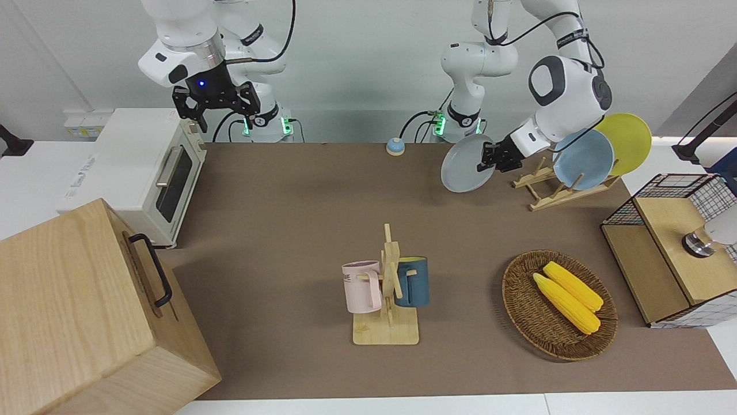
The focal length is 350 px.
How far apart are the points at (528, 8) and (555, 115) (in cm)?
28.5
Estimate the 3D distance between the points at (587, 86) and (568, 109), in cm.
5.3
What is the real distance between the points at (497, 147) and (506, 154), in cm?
3.3
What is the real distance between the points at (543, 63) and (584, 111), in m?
0.143
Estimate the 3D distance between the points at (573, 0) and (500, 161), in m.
0.391
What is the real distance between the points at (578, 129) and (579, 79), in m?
0.103
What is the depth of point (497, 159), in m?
0.924
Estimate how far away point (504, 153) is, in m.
0.907
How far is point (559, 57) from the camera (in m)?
0.755
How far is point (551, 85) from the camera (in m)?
0.750
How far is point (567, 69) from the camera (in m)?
0.742
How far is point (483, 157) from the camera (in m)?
0.932
